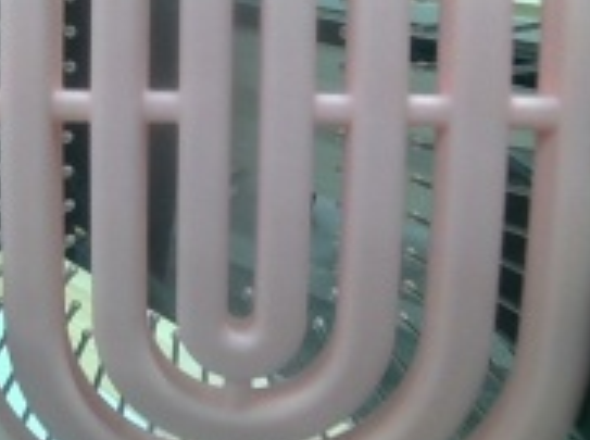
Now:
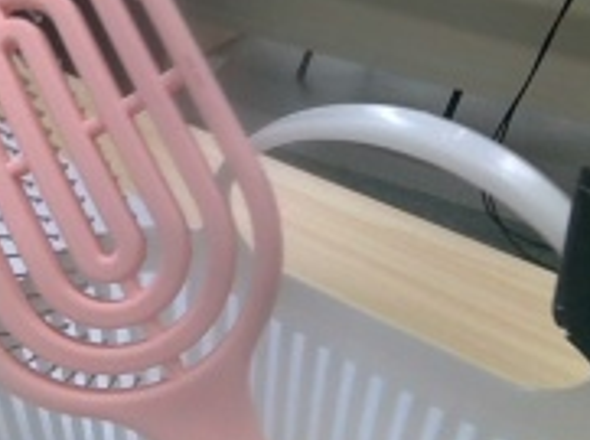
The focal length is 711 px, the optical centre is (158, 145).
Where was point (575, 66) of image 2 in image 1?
hidden
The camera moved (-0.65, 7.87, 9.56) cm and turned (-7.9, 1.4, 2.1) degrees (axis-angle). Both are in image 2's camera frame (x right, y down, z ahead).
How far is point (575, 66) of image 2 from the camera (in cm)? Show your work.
Same point in image 1: hidden, so can't triangulate
Estimated depth ~ 121.2 cm
